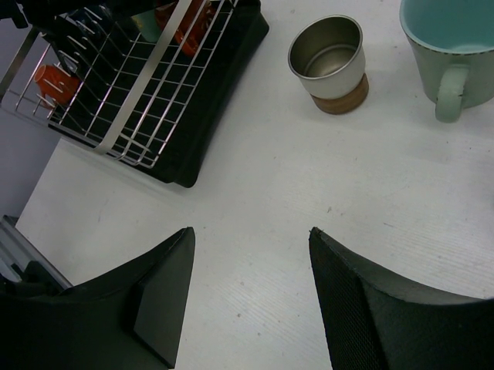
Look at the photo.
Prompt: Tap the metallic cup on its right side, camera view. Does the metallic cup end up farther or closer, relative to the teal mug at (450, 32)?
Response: farther

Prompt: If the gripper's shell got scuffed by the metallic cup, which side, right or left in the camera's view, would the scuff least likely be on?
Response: left

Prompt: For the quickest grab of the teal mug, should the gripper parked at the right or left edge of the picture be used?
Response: right

